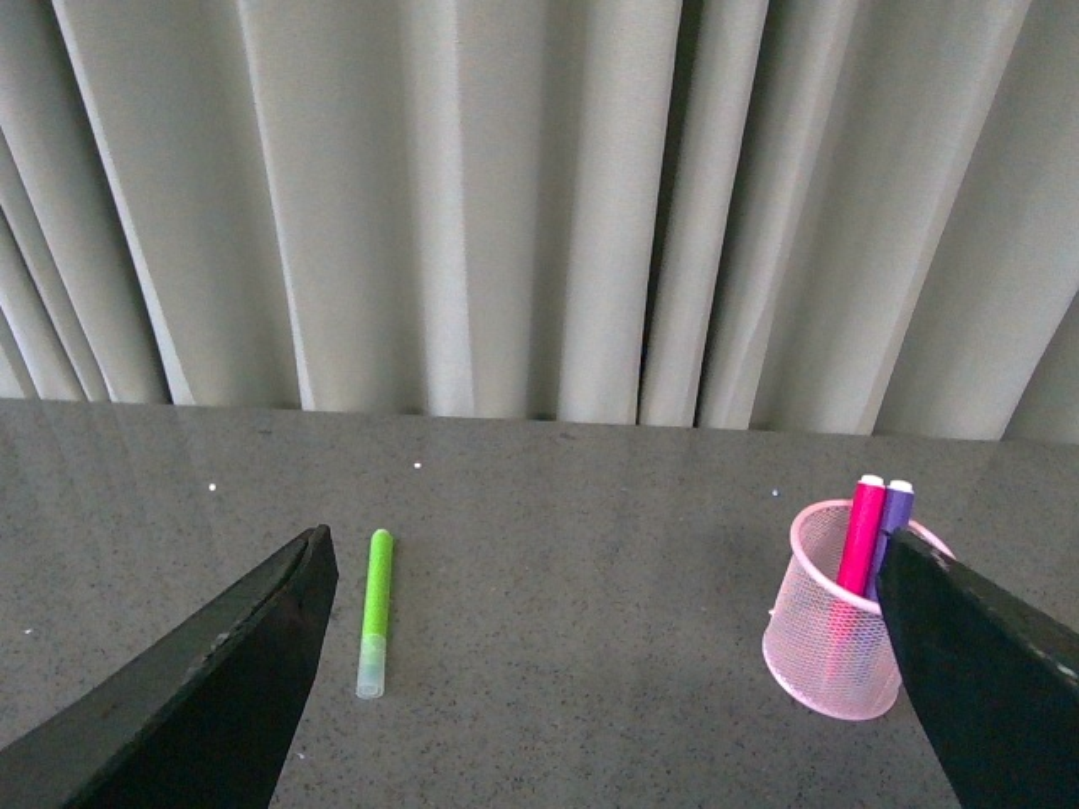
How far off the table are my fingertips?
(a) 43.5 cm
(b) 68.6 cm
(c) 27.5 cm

(c)

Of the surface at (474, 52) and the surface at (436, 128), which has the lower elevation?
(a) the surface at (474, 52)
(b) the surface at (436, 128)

(b)

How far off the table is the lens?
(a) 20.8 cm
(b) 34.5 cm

(b)

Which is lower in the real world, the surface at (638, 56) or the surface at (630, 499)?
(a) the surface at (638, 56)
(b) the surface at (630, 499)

(b)

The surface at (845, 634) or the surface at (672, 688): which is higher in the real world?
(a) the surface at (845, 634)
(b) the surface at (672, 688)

(a)

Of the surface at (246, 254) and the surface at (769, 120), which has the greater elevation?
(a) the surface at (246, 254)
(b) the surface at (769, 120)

(b)

